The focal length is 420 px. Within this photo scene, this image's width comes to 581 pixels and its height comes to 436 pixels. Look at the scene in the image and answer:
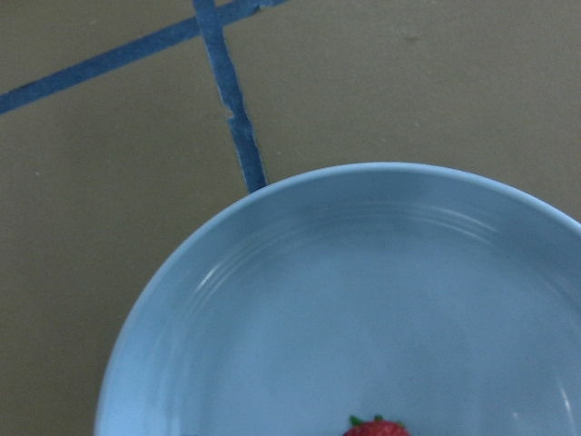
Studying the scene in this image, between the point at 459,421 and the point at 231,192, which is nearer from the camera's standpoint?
the point at 459,421

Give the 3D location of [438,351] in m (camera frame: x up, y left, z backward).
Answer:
(-0.051, -0.056, -0.159)

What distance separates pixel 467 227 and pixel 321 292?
0.200 ft

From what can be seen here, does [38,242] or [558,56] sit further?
[38,242]

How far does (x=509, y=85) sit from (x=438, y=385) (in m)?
0.12

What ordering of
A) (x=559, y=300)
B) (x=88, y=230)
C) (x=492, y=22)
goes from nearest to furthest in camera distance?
(x=559, y=300) < (x=492, y=22) < (x=88, y=230)

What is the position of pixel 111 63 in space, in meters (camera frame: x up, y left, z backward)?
(0.074, 0.087, -0.203)

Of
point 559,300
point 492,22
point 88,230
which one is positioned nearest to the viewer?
point 559,300

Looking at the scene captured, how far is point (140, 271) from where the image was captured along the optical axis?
0.19m

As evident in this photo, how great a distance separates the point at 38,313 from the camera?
0.20 metres

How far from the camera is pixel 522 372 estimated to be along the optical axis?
0.15 m

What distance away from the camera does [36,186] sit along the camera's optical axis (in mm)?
203

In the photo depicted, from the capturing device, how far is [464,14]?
0.18 metres

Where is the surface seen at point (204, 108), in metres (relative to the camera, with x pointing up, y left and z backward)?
(0.050, 0.040, -0.192)

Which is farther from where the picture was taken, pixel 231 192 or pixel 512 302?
pixel 231 192

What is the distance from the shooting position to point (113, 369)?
16.6cm

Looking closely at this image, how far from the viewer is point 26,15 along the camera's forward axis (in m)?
0.21

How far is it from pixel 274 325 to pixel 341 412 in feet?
0.14

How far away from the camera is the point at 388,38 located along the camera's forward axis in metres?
0.18

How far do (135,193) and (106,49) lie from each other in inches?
2.92

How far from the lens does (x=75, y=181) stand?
0.656ft

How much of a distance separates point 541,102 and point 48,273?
22.8 cm

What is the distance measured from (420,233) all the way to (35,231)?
0.18 meters
